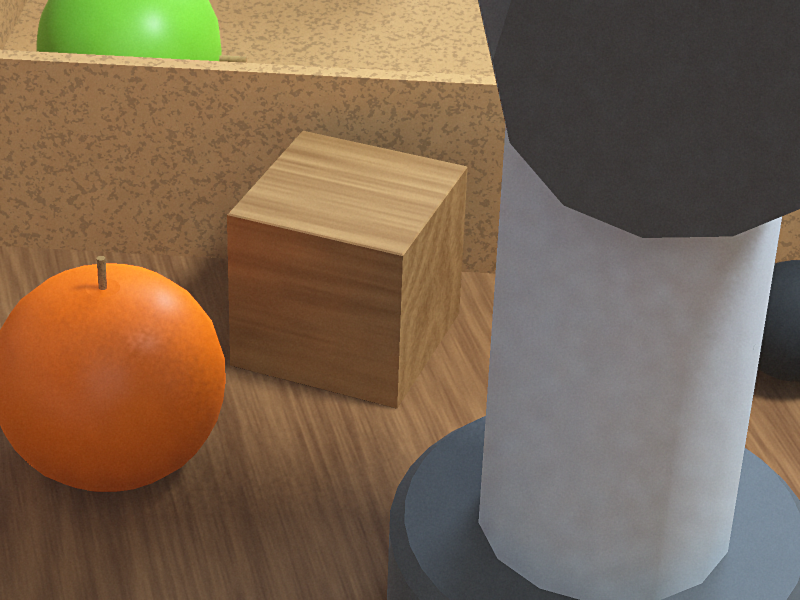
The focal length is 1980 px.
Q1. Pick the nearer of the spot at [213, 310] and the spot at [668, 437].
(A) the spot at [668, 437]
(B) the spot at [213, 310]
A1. (A) the spot at [668, 437]

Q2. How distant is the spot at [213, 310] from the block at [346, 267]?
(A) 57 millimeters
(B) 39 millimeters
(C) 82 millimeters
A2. (C) 82 millimeters

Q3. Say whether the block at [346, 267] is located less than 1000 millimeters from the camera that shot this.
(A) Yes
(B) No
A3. (A) Yes

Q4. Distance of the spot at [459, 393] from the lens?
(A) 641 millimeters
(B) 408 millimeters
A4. (A) 641 millimeters

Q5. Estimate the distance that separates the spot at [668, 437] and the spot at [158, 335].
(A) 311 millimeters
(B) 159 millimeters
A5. (B) 159 millimeters

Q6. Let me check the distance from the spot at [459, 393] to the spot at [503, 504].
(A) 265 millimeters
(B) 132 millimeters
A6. (B) 132 millimeters

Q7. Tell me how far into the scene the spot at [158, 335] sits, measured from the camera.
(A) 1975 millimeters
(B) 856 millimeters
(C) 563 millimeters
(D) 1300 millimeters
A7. (C) 563 millimeters

